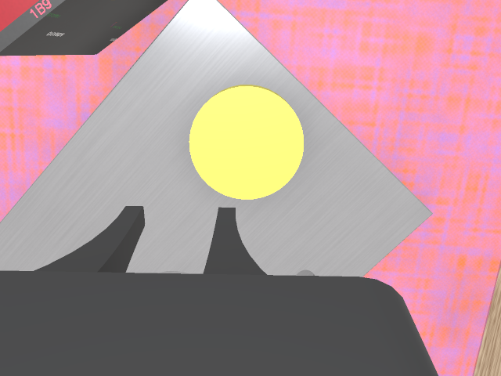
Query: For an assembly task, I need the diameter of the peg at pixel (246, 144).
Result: 51 millimeters
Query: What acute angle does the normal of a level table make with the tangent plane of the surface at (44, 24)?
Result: 0 degrees
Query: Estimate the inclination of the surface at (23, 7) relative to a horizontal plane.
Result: 0 degrees
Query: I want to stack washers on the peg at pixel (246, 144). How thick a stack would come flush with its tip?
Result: 12 millimeters
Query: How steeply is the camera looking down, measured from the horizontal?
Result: 74 degrees
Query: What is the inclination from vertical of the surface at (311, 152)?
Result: 90 degrees
